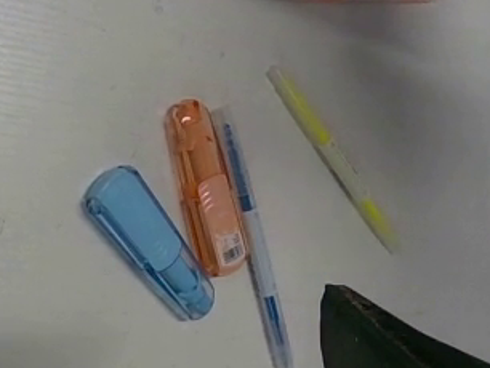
Operator: how wide would u say the stubby light-blue plastic highlighter is
Tell me briefly.
Robot: Approximately 0.026 m.
Operator: Tell me the distance between the camera and the yellow pen. Answer in a sentence.
Robot: The yellow pen sits about 0.345 m away.
Operator: From the yellow pen located at x=316, y=132, how far is the stubby light-blue plastic highlighter located at x=120, y=204? Tell me briefly.
Robot: Roughly 0.135 m in a straight line.
